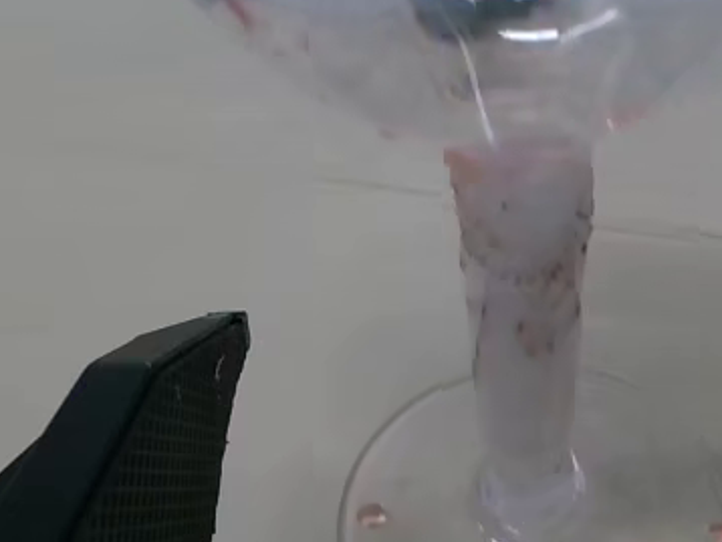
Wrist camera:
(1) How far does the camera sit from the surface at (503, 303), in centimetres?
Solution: 10.5 centimetres
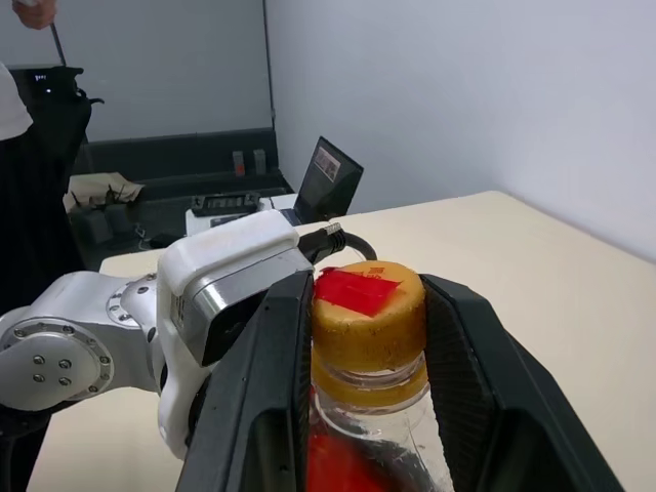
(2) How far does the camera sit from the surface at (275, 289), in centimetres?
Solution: 8.5 centimetres
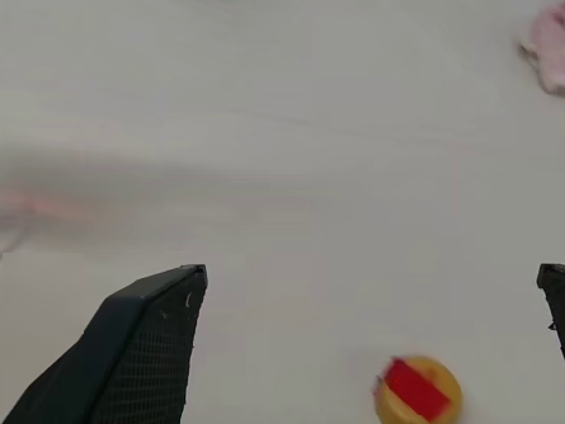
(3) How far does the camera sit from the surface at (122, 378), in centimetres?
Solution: 6.5 centimetres
